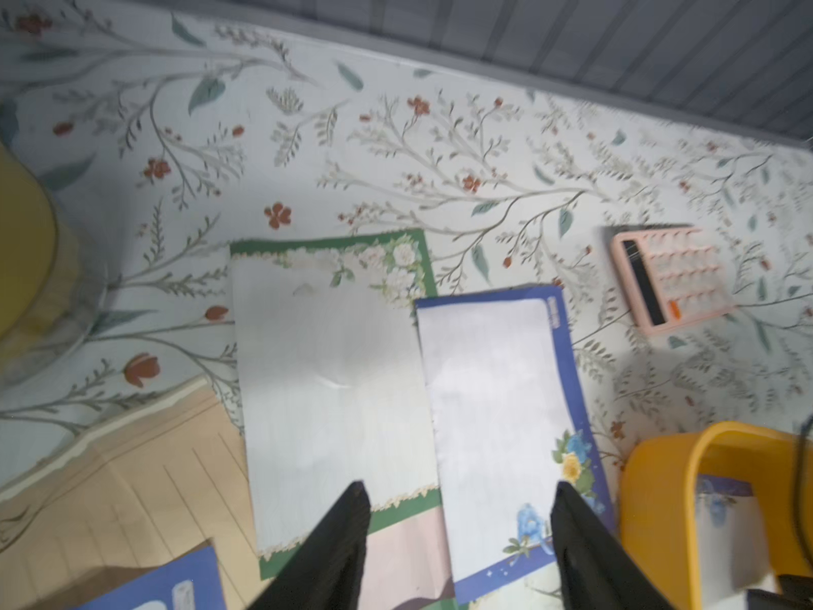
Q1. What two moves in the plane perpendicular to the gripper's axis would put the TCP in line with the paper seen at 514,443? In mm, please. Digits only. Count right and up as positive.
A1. [39, -95]

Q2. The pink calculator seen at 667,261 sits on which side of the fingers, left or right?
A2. right

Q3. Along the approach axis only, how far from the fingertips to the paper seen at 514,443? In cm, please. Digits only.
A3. 10.5

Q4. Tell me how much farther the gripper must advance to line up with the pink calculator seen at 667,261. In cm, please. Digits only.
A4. 23.2

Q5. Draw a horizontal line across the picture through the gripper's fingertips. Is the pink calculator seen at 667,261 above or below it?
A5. above

